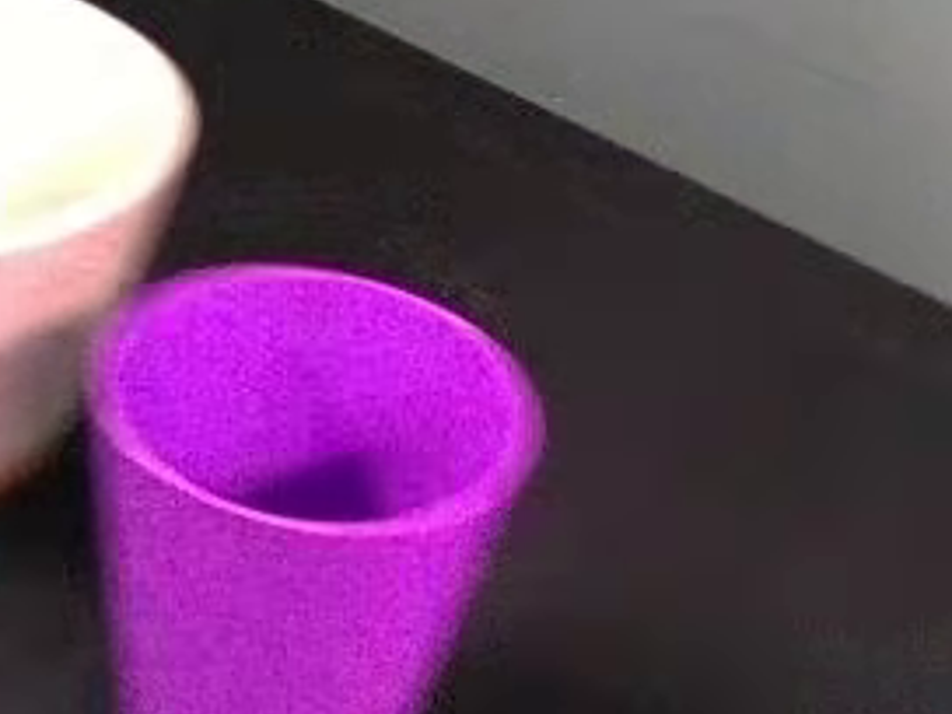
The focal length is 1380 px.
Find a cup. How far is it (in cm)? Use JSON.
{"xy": [313, 442], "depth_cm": 24.4}
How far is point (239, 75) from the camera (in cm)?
47.3
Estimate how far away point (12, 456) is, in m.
0.28
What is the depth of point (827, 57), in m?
0.76
